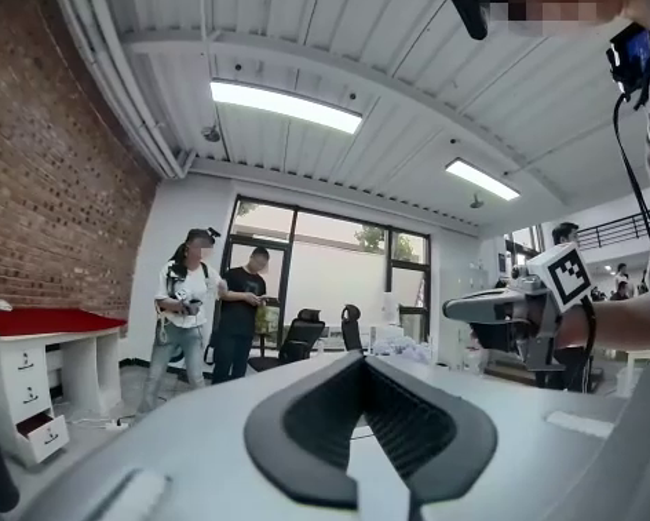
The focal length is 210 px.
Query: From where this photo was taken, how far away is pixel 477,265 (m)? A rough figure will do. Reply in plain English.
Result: The estimated depth of pixel 477,265 from the camera is 3.2 m.
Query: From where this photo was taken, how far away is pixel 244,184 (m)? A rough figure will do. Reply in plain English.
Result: The estimated depth of pixel 244,184 from the camera is 3.0 m.
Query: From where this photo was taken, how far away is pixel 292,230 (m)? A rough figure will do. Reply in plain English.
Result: The estimated depth of pixel 292,230 from the camera is 3.3 m.
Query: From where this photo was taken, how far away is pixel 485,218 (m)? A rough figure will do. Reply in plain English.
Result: The estimated depth of pixel 485,218 from the camera is 3.4 m.
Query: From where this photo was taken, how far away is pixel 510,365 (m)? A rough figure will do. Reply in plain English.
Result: The estimated depth of pixel 510,365 from the camera is 2.5 m.
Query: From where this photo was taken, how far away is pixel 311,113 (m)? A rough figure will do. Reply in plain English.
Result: The estimated depth of pixel 311,113 from the camera is 1.4 m.
